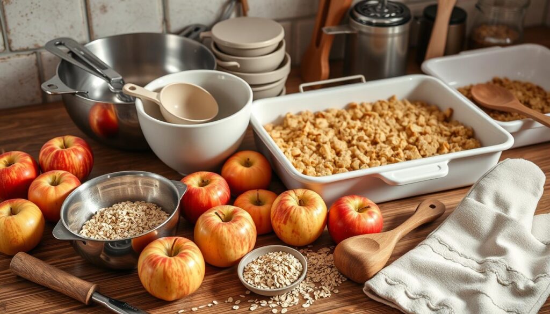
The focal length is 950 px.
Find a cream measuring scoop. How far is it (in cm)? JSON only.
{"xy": [179, 102], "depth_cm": 149.6}
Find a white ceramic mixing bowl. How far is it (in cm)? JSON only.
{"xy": [202, 136], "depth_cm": 141.3}
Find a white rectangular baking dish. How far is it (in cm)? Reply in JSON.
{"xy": [386, 174], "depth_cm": 138.7}
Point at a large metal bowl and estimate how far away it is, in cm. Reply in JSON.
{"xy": [132, 69], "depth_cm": 164.9}
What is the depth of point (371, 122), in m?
1.563
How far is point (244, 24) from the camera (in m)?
1.637
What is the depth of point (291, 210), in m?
1.335
